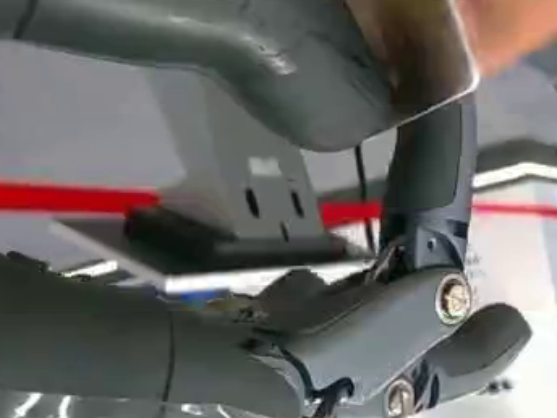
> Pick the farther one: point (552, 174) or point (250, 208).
point (552, 174)
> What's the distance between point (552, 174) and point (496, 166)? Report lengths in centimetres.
around 52 cm
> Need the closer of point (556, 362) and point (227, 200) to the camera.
point (227, 200)
